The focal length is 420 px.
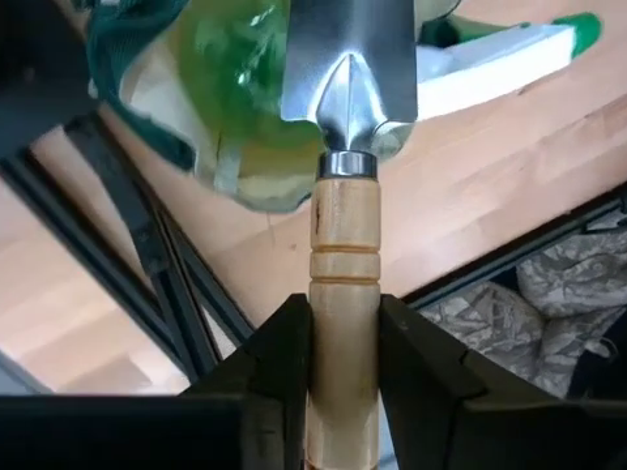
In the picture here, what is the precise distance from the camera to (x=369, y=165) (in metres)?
0.100

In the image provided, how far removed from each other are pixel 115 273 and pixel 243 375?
307mm

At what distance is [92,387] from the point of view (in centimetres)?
39.3

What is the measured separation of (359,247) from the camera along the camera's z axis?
97 mm

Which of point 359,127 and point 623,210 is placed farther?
point 623,210

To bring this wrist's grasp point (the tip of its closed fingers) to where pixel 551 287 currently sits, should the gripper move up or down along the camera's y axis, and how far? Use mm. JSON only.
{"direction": "down", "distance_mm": 38}

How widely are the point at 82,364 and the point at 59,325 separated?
0.166ft

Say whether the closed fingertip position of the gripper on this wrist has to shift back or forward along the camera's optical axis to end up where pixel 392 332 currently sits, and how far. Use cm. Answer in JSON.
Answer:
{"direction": "back", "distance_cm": 2.5}

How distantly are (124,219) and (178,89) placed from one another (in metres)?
0.144

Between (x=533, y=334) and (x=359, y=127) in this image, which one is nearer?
(x=359, y=127)

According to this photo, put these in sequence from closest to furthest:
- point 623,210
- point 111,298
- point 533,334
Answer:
point 111,298
point 623,210
point 533,334

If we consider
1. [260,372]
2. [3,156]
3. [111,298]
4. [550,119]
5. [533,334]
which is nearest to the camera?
[260,372]

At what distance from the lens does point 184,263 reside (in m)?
0.316

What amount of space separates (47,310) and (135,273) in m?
0.078

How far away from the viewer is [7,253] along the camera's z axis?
0.308 metres

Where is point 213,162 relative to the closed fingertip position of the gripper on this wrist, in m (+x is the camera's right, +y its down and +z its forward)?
(-0.053, -0.054, 0.085)

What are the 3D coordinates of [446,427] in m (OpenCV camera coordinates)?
(0.019, 0.028, 0.061)

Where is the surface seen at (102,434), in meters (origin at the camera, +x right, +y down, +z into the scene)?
(-0.018, 0.017, 0.035)

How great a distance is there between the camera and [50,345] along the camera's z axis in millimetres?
360

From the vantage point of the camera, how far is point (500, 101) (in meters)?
0.357

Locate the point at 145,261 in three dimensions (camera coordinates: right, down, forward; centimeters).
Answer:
(-12.1, 1.9, 29.9)

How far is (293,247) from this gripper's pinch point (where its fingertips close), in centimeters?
26.8

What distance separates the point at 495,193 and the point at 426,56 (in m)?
0.272

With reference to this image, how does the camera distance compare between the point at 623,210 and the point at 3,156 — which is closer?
the point at 3,156

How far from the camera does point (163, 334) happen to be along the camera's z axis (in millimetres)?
368

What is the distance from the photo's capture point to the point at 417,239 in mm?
406

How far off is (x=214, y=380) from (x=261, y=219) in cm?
29.7
